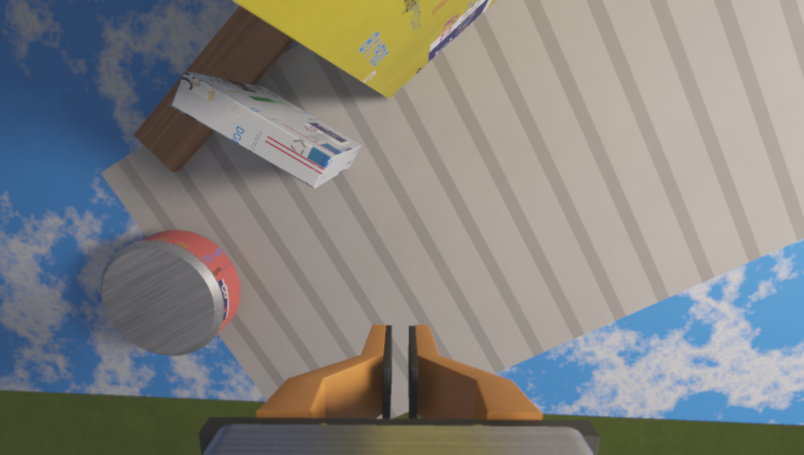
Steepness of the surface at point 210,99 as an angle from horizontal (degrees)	0
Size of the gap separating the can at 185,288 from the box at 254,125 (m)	0.096
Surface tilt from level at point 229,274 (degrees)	90
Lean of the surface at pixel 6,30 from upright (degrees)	90
